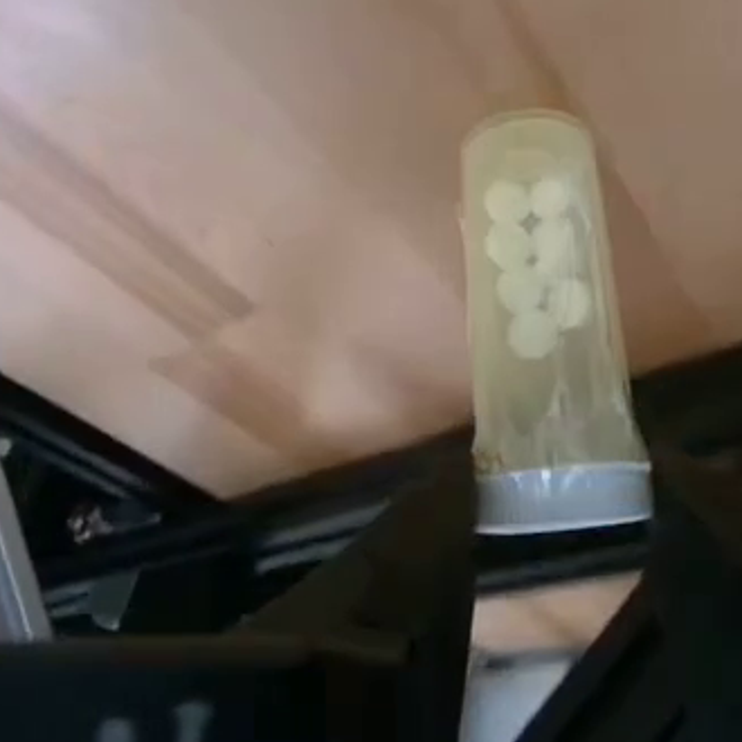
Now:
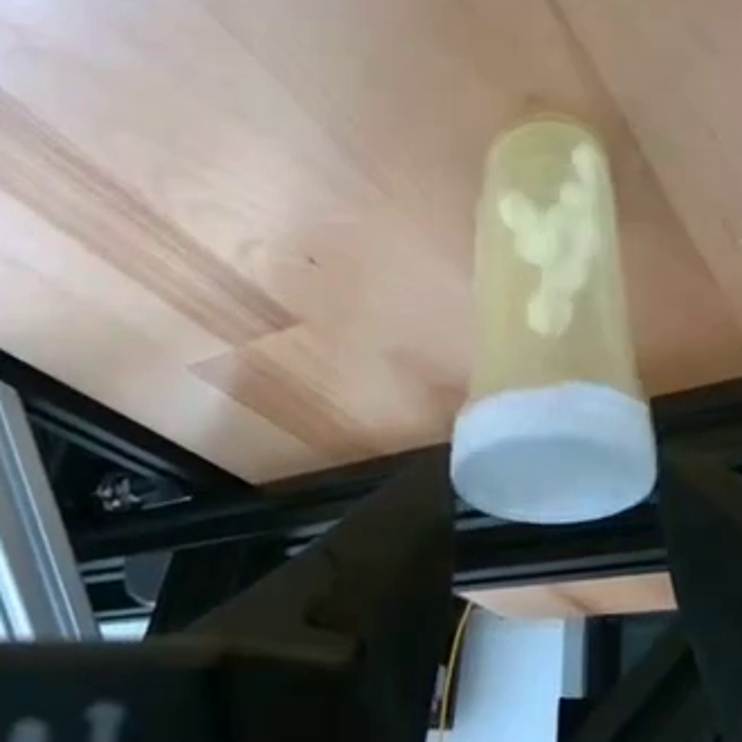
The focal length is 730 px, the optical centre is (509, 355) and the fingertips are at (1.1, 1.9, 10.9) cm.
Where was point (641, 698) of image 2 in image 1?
[603, 671]
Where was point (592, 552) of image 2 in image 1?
[583, 550]
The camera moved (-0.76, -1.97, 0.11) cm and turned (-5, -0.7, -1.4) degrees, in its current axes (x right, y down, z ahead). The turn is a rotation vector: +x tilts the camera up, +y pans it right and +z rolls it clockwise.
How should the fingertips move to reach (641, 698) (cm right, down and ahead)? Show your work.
In image 1: (603, 671)
Lens distortion: small
Corrected for the turn = (603, 671) rotated by (5, 0.7, 1.4) degrees = (602, 601)
Shift in y = 601 − 698 = -97 px
Pixels from centre = 601 − 355 = 246 px
Depth = (focal length × move down − pixels from centre × move ahead) ÷ shift = (730 × (-1.97) − 246 × 0.11) ÷ (-97) = (-1438.1 − 27.06) ÷ (-97) = -1465.16 ÷ (-97) = 15.1 cm
Right of the camera = (x − centre x) × depth ÷ focal length = (641 − 509) × 15.1 ÷ 730 = 2.7 cm
Down from the camera = (y − centre y) × depth ÷ focal length = (698 − 355) × 15.1 ÷ 730 = 7.1 cm
Offset = (right, down, depth) − fingertips = (2.7, 7.1, 15.1) − (1.1, 1.9, 10.9) = (1.6, 5.2, 4.2) cm
Between the fingers? no
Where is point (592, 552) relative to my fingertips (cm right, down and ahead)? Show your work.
In image 1: (583, 550)
Lens distortion: small
Corrected for the turn = (583, 550) rotated by (5, 0.7, 1.4) degrees = (587, 485)
Shift in y = 485 − 552 = -67 px
Pixels from centre = 485 − 355 = 130 px
Depth = (focal length × move down − pixels from centre × move ahead) ÷ shift = (730 × (-1.97) − 130 × 0.11) ÷ (-67) = (-1438.1 − 14.3) ÷ (-67) = -1452.4 ÷ (-67) = 21.7 cm
Right of the camera = (x − centre x) × depth ÷ focal length = (592 − 509) × 21.7 ÷ 730 = 2.5 cm
Down from the camera = (y − centre y) × depth ÷ focal length = (552 − 355) × 21.7 ÷ 730 = 5.9 cm
Offset = (right, down, depth) − fingertips = (2.5, 5.9, 21.7) − (1.1, 1.9, 10.9) = (1.4, 4.0, 10.8) cm
Between the fingers? no
